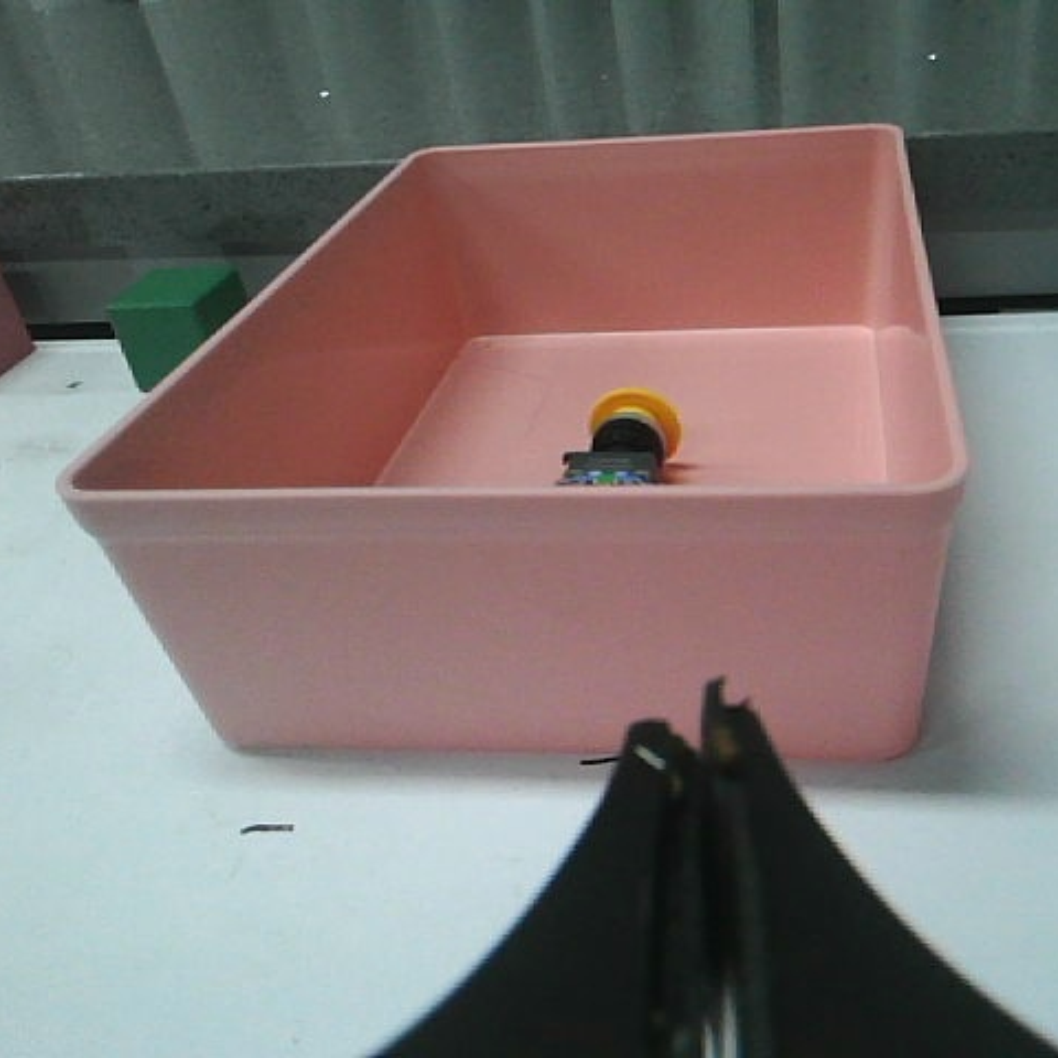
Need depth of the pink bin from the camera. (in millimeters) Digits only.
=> 291
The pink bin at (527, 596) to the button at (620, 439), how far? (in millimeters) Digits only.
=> 144
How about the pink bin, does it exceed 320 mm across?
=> no
